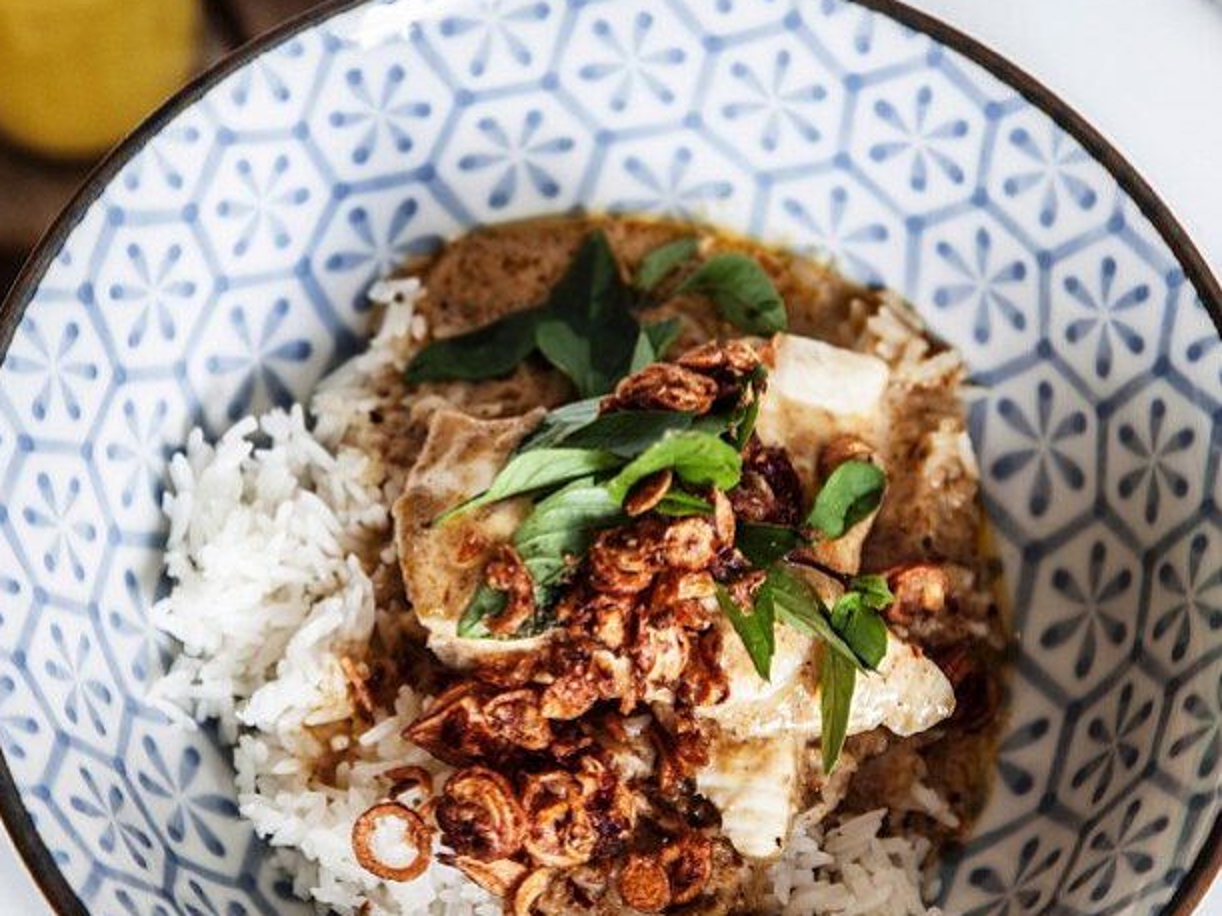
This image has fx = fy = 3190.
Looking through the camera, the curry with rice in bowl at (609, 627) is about 49.7 centimetres away.
